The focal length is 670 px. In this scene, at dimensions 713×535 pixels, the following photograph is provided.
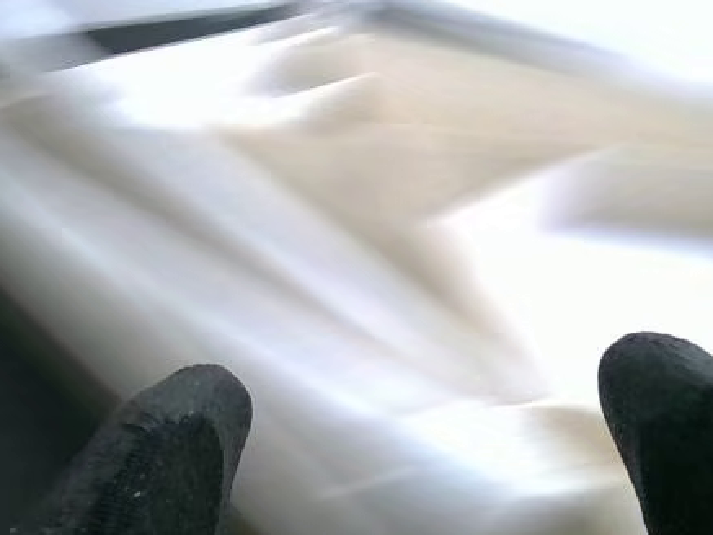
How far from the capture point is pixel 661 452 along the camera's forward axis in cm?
7.9

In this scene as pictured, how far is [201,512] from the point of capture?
78 millimetres

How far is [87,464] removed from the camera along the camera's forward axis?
68mm

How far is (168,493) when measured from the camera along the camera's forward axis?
0.229 feet

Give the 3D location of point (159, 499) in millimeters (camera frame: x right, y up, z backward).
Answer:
(-20, -24, -68)

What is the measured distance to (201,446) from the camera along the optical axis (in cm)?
8.0

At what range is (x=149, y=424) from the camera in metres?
0.073

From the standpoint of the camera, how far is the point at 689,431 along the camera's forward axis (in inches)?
2.91

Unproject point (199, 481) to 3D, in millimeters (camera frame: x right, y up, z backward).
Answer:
(-19, -26, -79)

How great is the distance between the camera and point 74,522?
0.061m

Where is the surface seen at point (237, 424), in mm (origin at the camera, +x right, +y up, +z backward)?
(-17, -23, -95)

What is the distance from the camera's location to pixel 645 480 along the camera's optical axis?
3.27 inches
